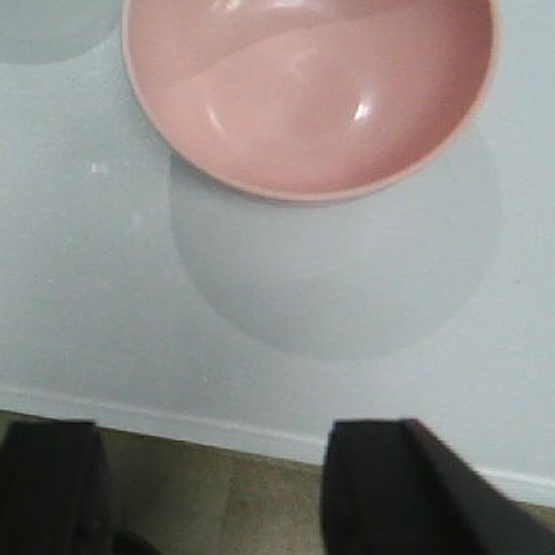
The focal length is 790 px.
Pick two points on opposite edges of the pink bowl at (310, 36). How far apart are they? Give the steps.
Physical size ≈ 13.3 cm
Edge pixels: (125, 49), (494, 49)
Size in the image = 494 − 125 = 369 px
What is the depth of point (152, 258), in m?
0.332
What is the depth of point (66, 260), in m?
0.332
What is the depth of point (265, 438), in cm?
31.3
